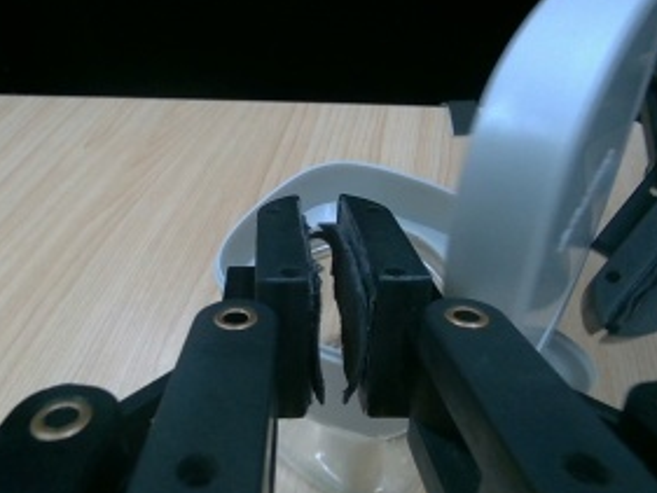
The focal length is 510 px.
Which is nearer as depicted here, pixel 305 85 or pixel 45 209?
pixel 45 209

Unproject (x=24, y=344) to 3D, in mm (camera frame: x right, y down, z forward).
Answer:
(-165, 53, 261)

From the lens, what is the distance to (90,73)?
0.77m

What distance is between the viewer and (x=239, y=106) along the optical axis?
1.400ft

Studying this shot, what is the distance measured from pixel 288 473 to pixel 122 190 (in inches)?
9.32

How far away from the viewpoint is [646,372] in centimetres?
24.0

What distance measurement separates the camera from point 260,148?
0.38 meters

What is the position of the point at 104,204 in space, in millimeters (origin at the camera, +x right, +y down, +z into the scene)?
(-157, -30, 343)

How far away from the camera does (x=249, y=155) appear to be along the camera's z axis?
1.233 ft

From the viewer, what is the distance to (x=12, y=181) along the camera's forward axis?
36.7 cm

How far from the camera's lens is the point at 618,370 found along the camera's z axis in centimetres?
24.1

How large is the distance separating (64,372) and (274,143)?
0.717 feet

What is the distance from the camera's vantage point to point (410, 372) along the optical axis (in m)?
0.09

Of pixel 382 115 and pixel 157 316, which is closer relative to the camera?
pixel 157 316

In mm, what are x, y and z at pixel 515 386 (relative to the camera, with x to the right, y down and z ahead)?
(23, 17, 64)

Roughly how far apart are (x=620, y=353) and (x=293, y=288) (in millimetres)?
219

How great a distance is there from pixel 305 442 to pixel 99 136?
315 mm

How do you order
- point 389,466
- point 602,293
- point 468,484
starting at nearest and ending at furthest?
point 468,484 → point 602,293 → point 389,466

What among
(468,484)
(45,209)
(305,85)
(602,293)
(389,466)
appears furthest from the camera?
(305,85)

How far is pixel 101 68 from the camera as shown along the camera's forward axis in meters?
0.76

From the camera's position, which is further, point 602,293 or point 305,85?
point 305,85

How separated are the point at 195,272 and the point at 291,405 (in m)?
0.22

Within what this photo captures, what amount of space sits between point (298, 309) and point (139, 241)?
25.7 cm
